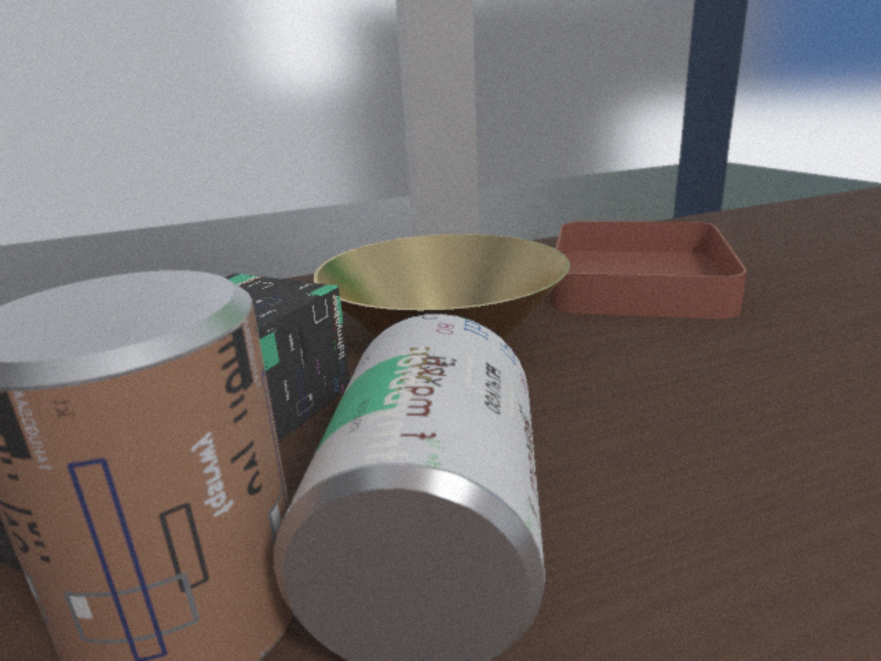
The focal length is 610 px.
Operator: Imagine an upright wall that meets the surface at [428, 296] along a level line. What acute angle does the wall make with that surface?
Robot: about 40°
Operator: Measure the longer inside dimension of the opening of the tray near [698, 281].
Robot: about 157 millimeters
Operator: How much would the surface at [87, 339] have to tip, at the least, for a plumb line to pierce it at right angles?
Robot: about 0°
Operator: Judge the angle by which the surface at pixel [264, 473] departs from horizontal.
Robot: about 90°
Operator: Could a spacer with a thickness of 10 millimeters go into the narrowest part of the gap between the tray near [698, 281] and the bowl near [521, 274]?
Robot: yes
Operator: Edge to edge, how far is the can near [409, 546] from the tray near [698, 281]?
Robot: about 188 millimeters
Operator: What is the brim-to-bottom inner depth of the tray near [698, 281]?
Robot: about 28 millimeters
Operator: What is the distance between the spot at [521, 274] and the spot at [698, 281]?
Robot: about 118 millimeters
